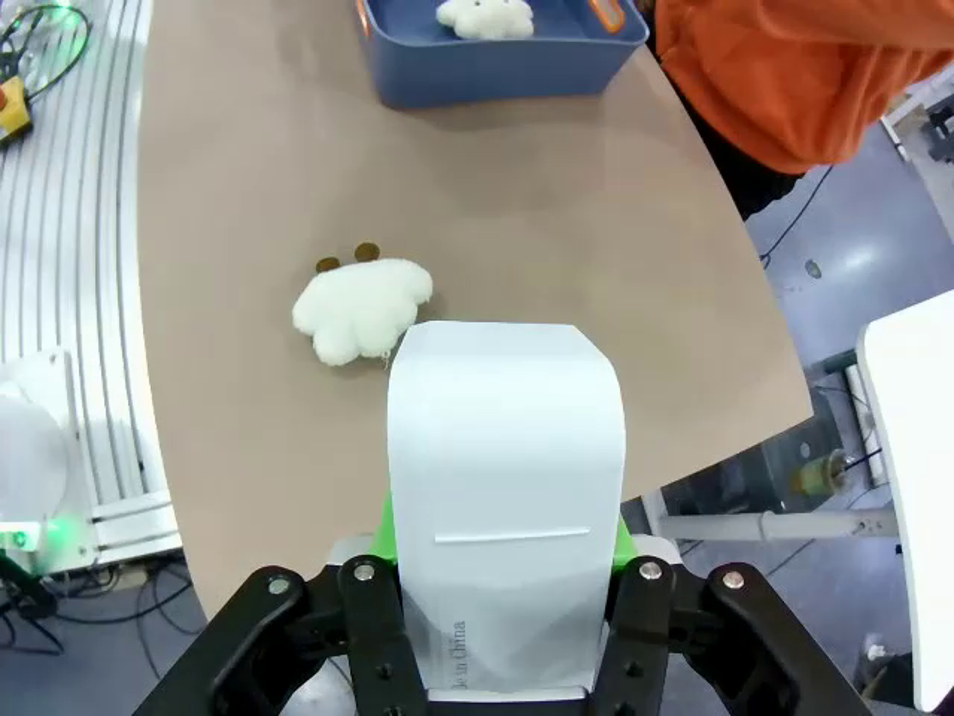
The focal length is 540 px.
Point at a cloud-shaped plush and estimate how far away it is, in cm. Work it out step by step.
Location: (355, 309)
Opposite edges: (293, 325), (429, 298)
Size in pixels = sqrt((429 - 293)**2 + (325 - 298)**2) = 139 px
True size ~ 10.4 cm
Distance = focal length * true size / size in pixels = 540 * 10.4 / 139 = 40.4 cm
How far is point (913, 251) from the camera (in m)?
2.009
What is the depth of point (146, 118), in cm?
42.3
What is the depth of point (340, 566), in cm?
11.1
